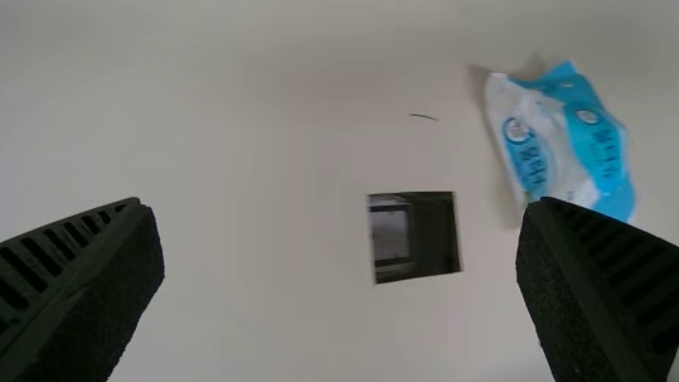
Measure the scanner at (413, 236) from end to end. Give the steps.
Actual span ~ 6.2 cm
Edges: (410, 191), (417, 278)
Span in pixels = sqrt((417 - 410)**2 + (278 - 191)**2) = 87 px
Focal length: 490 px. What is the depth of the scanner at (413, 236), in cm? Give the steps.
Depth = focal length * actual span / span in pixels = 490 * 6.2 / 87 = 34.9 cm
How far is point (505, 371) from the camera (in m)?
0.364
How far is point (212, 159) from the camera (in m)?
0.302
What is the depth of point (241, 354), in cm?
29.1
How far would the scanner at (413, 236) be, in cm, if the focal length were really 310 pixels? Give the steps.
Depth = focal length * actual span / span in pixels = 310 * 6.2 / 87 = 22.1 cm
